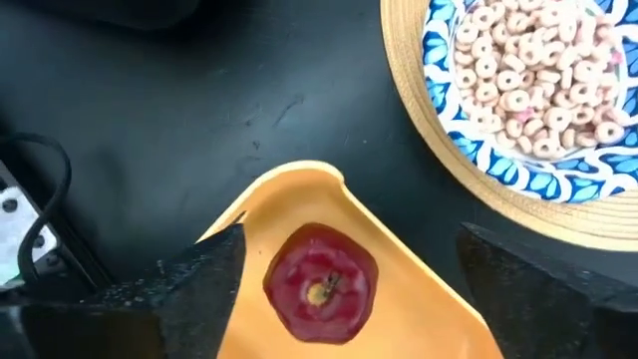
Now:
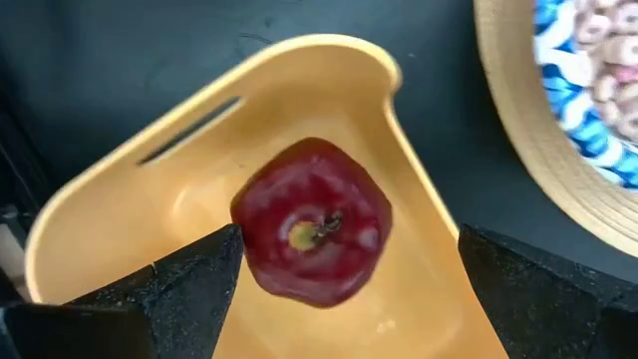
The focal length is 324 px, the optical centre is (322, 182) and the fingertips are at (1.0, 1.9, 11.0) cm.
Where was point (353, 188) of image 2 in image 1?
[342, 254]
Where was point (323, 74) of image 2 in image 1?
[300, 180]
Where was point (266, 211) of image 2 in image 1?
[288, 283]
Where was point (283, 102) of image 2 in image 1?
[277, 200]
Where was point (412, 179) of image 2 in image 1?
[386, 239]
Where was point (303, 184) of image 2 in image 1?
[308, 259]
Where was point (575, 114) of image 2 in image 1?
[484, 158]
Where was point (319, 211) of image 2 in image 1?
[323, 275]
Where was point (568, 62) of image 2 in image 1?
[464, 126]
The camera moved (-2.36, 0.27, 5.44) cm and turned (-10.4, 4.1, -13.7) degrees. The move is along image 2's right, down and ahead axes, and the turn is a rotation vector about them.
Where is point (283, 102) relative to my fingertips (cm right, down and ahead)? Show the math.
Match in image 1: (277, 200)
Lens distortion: small
Without the rotation = (277, 200) rotated by (10.4, -4.1, 13.7) degrees = (257, 127)
Shift in x = 257 - 283 = -26 px
Pixels from centre = 257 - 322 = -65 px
Depth = (focal length * move right - pixels from centre * move ahead) / shift = (324 * (-2.36) - (-65) * 5.44) / (-26) = (-764.64 - (-353.6)) / (-26) = -411.04 / (-26) = 15.8 cm
Right of the camera = (x - centre x) * depth / focal length = (283 - 322) * 15.8 / 324 = -1.9 cm
Down from the camera = (y - centre y) * depth / focal length = (102 - 182) * 15.8 / 324 = -3.9 cm
Offset = (right, down, depth) - fingertips = (-1.9, -3.9, 15.8) - (1.0, 1.9, 11.0) = (-2.9, -5.8, 4.8) cm
If I closed now, would that point be between the fingertips? no
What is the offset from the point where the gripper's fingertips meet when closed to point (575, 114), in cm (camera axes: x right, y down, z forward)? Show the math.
Match in image 1: (484, 158)
Lens distortion: small
Without the rotation = (484, 158) rotated by (10.4, -4.1, 13.7) degrees = (467, 136)
Shift in x = 467 - 575 = -108 px
Pixels from centre = 467 - 322 = 145 px
Depth = (focal length * move right - pixels from centre * move ahead) / shift = (324 * (-2.36) - 145 * 5.44) / (-108) = (-764.64 - 788.8) / (-108) = -1553.44 / (-108) = 14.4 cm
Right of the camera ~ 11.4 cm
Down from the camera ~ -3.1 cm
Offset = (right, down, depth) - fingertips = (11.4, -3.1, 14.4) - (1.0, 1.9, 11.0) = (10.4, -5.0, 3.4) cm
If I closed now, would that point be between the fingertips? no
